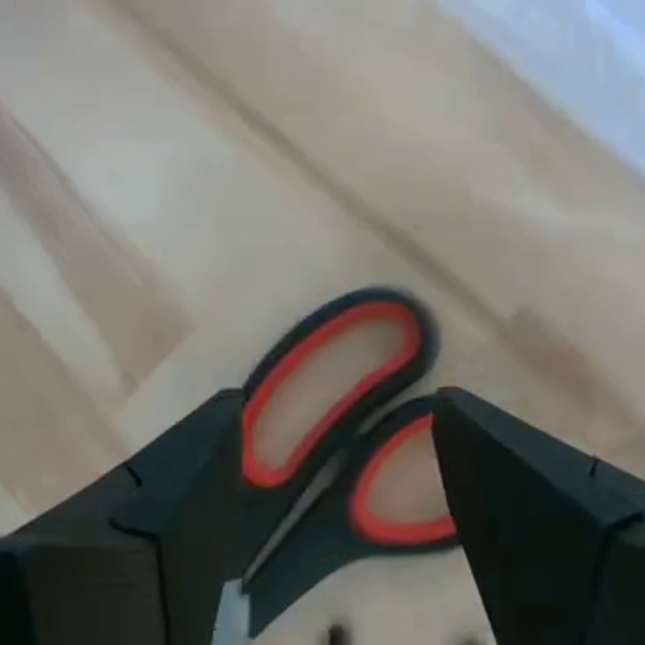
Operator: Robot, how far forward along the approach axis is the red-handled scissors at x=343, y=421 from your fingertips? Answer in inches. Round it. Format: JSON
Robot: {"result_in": 2}
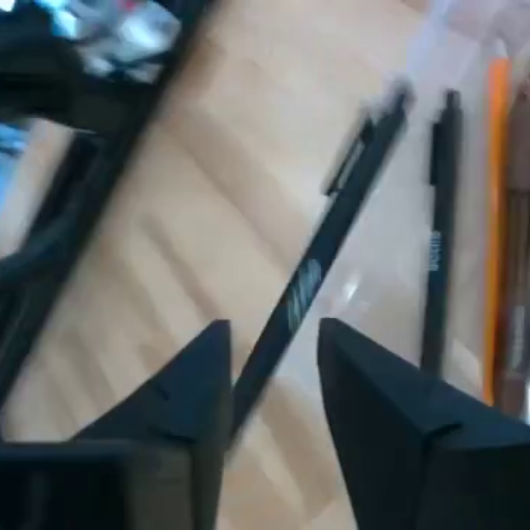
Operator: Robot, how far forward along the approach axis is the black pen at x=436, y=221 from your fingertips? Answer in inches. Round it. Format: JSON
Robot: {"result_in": 5}
